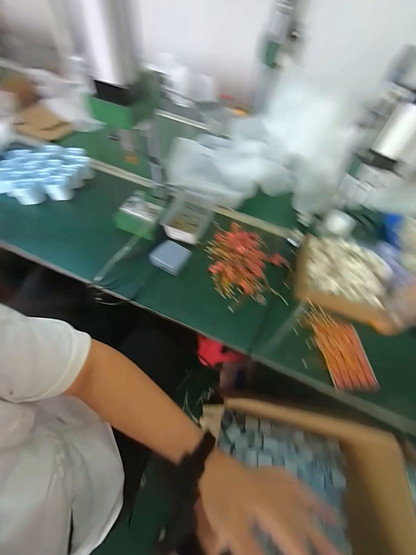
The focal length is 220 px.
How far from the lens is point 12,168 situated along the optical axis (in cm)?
67.3

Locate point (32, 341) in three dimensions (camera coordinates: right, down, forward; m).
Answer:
(-0.235, 0.086, 0.292)

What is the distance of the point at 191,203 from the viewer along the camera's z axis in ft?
2.414

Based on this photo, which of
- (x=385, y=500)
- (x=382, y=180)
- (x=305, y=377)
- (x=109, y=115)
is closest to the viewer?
(x=109, y=115)

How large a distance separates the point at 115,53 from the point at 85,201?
128.3cm

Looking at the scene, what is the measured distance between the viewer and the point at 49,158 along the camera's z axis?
0.710m

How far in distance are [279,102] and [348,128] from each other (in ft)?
0.892

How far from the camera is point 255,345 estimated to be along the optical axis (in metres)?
0.507

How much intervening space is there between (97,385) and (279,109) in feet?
3.461

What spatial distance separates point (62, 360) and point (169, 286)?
323mm

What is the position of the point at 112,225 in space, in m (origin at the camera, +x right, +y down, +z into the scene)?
(-0.324, -0.176, 0.739)

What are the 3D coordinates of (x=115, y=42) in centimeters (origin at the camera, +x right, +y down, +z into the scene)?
(-53.5, -136.1, 125.8)

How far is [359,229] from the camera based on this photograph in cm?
76.8

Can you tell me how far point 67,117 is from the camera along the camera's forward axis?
3.003 ft

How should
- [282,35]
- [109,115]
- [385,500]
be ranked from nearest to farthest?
[109,115] < [385,500] < [282,35]

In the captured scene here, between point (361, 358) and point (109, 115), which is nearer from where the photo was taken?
point (109, 115)

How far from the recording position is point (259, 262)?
617 millimetres

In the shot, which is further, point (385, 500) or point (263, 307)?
point (385, 500)

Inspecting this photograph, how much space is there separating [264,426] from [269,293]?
2.277 ft

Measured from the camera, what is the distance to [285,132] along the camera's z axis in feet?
2.890

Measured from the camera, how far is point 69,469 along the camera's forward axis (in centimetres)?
32.6

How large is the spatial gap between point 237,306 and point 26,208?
710 millimetres

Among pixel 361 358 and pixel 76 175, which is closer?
pixel 361 358
